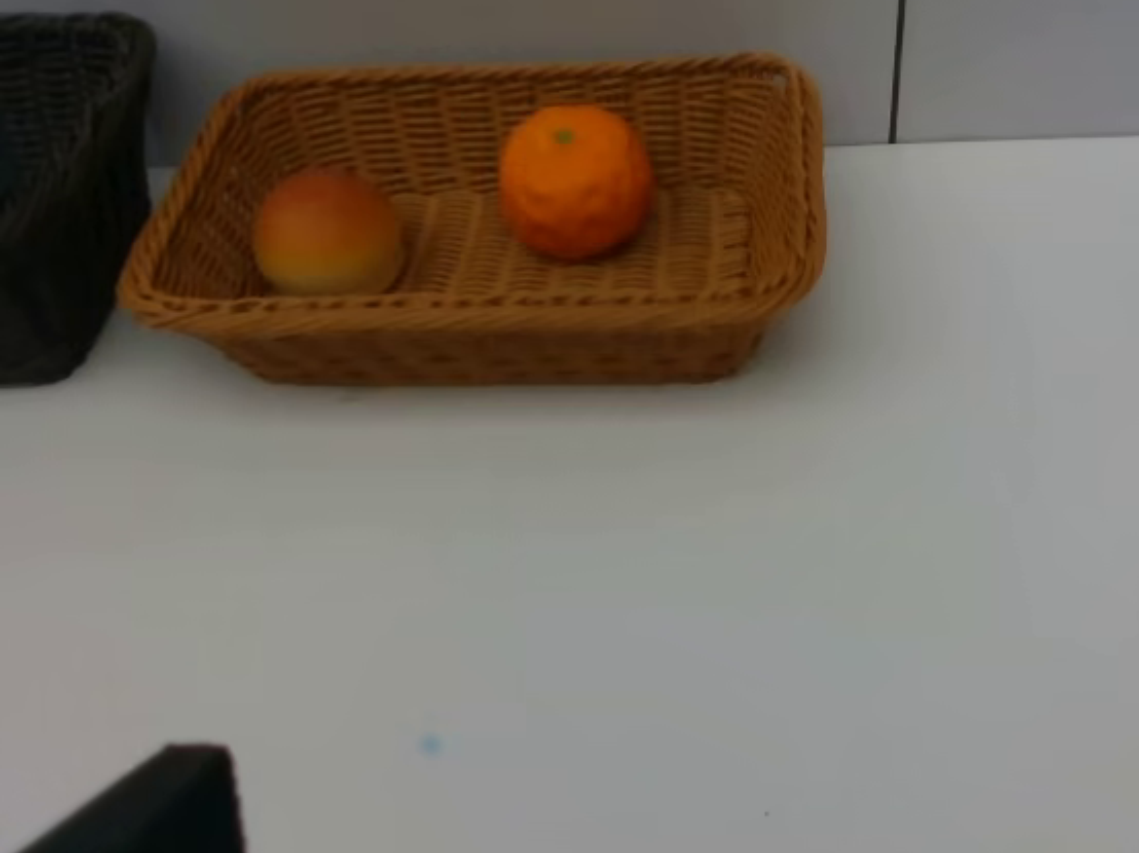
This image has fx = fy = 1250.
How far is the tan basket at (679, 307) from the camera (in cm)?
52.2
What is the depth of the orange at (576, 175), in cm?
55.9
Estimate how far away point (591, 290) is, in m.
0.588
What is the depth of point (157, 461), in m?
0.540
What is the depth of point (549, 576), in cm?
48.4
